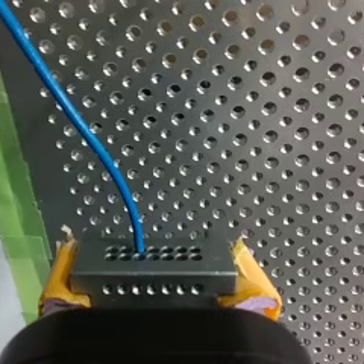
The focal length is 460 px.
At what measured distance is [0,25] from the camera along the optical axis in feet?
0.970

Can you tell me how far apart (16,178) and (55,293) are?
0.264 metres

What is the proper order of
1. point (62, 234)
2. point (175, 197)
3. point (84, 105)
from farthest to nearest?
point (62, 234) > point (175, 197) > point (84, 105)

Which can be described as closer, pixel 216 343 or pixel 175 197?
pixel 216 343

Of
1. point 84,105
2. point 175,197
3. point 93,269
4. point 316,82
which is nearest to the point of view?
point 93,269

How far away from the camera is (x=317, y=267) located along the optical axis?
368 millimetres

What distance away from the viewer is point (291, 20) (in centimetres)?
28.0

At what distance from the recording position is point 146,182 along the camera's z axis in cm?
34.7

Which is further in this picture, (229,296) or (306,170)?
(306,170)

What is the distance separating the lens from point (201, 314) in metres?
0.082

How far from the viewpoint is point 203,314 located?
8.2 centimetres

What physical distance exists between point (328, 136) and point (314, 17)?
0.078 meters

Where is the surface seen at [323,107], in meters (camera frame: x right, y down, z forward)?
(0.090, -0.048, 0.303)

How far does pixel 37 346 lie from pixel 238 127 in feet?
0.844

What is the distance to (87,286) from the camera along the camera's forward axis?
112 mm

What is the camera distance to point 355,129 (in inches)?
12.15

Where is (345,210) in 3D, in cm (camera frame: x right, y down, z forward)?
(11.7, 2.0, 33.9)

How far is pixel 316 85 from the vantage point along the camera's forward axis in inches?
11.86

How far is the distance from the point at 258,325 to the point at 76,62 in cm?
26.0

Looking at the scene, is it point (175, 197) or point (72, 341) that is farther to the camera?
point (175, 197)

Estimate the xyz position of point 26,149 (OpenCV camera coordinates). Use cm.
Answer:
(-11.8, -2.5, 34.0)

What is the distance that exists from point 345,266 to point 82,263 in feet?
0.965

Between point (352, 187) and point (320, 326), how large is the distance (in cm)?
13.8
